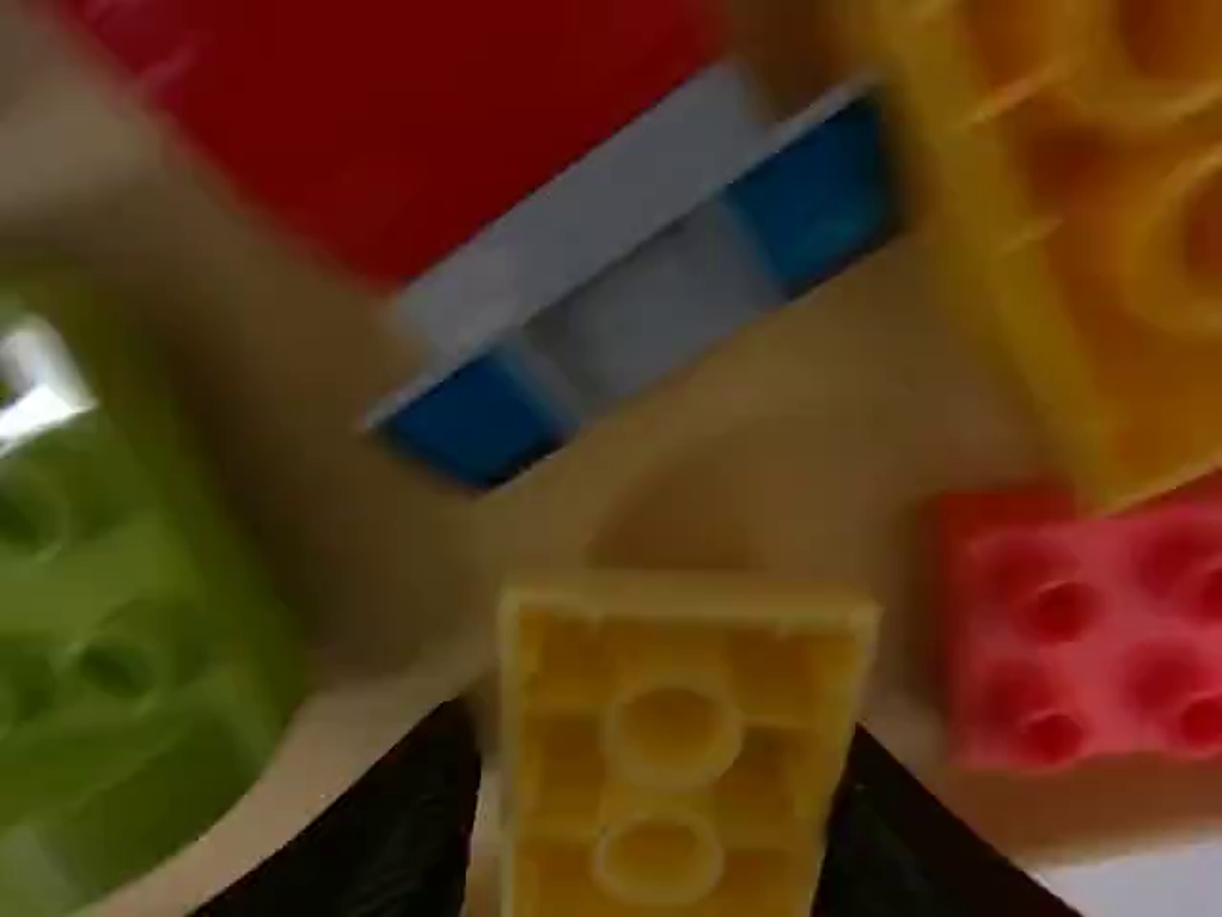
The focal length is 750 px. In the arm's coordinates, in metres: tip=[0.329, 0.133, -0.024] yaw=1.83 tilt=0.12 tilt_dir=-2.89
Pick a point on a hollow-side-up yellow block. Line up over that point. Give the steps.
Hollow-side-up yellow block: at (1062, 119)
Spot straight below the gripper: (631, 736)
Error right in the image ≈ 0.030 m
Error up in the image ≈ 0.070 m
Image right, in the arm's axes = (cos(yaw), sin(yaw)) = (cos(1.83), sin(1.83)) = (-0.256, 0.967)
Image up, in the arm's axes = (-sin(yaw), cos(yaw)) = (-0.967, -0.256)
Move = error right × image right + error up × image up = 0.030 × (-0.256, 0.967) + 0.070 × (-0.967, -0.256) = (-0.075, 0.011) m
Target = tip + move = (0.329, 0.133) + (-0.075, 0.011) = (0.254, 0.144) m
Length of the move = √((-0.075)² + 0.011²) = 0.076 m
Lined up to begin with (within 0.02 m)? 0.076 ≥ 0.02, so no
